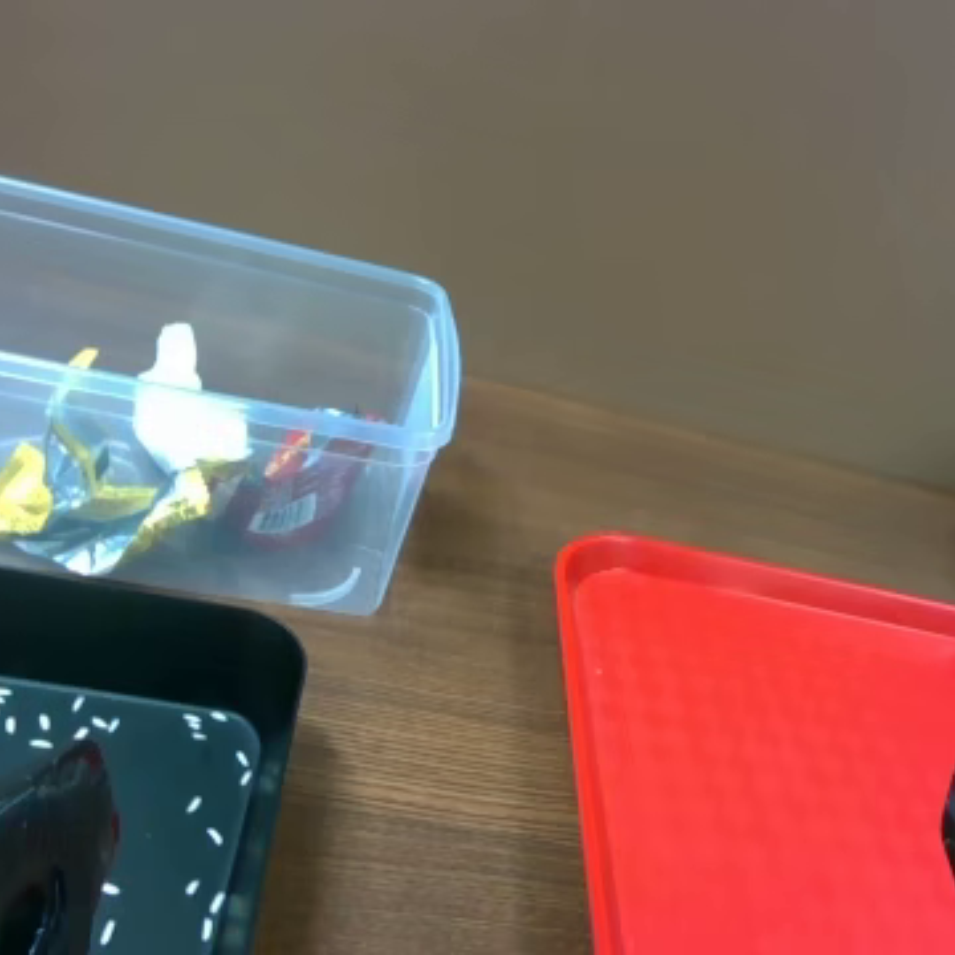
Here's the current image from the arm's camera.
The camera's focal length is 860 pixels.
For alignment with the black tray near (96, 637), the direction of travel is left.
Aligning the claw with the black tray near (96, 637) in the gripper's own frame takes 14.7 cm to the left and 10.1 cm down.
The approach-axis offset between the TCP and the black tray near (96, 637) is 16.3 cm.
